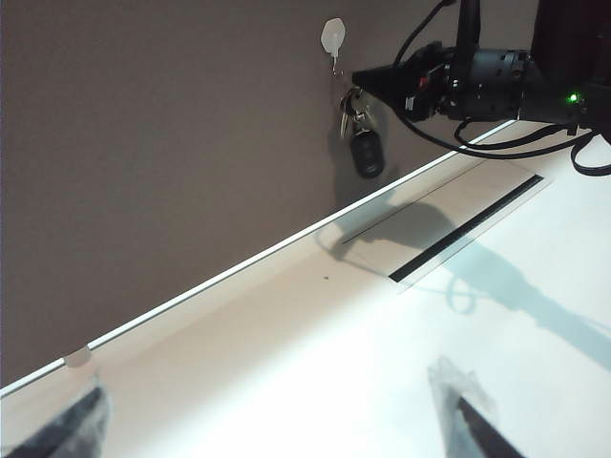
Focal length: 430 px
What's the straight distance from the spot at pixel (x=422, y=34) over to the spot at pixel (x=404, y=408)?
a. 41.7 centimetres
b. 74.2 centimetres
c. 235.6 centimetres
d. 132.3 centimetres
a
Not the pixel distance, the real one: how far is the spot at pixel (x=452, y=194) from the spot at pixel (x=241, y=224)?
a. 7.9 centimetres
b. 16.6 centimetres
c. 35.0 centimetres
d. 3.7 centimetres
c
Determine whether the spot at pixel (x=200, y=288) is positioned at a distance of less than 22 centimetres from the camera.
a. No
b. Yes
a
Between the spot at pixel (x=404, y=408) and the spot at pixel (x=422, y=34), which is at greater depth?
a. the spot at pixel (x=422, y=34)
b. the spot at pixel (x=404, y=408)
a
i need the depth for the spot at pixel (x=241, y=224)
a. 31.0 centimetres
b. 46.9 centimetres
c. 71.1 centimetres
b
Work out how much farther the spot at pixel (x=452, y=194) lies from the camera than the spot at pixel (x=55, y=146) does.
a. 35.8 centimetres
b. 149.0 centimetres
c. 73.0 centimetres
d. 17.5 centimetres
a
